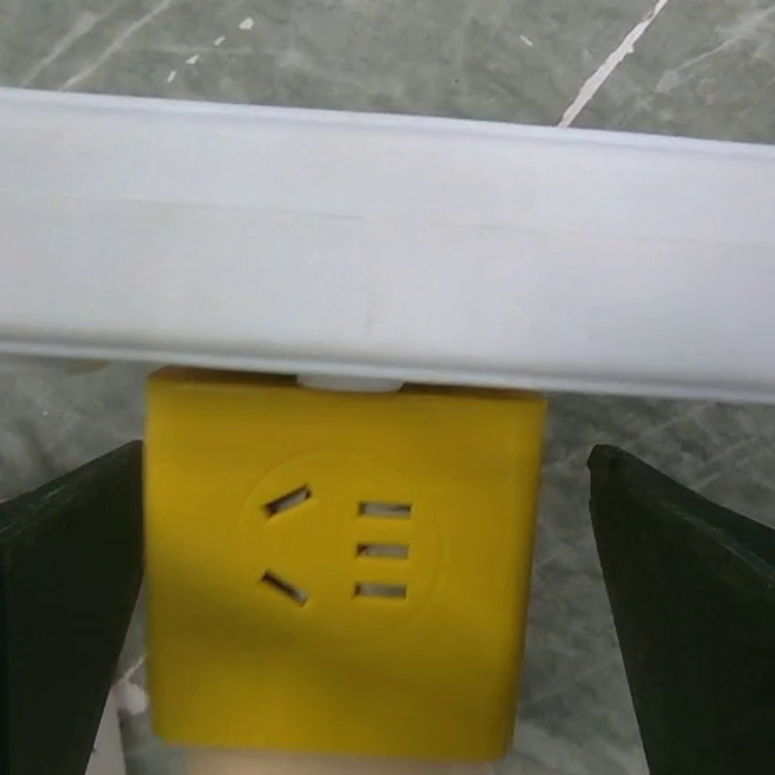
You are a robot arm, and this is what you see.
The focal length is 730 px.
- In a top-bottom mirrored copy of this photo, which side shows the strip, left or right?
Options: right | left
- left
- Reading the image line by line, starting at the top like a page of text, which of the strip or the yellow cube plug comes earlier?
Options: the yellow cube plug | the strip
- the strip
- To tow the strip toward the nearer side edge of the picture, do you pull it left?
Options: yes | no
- yes
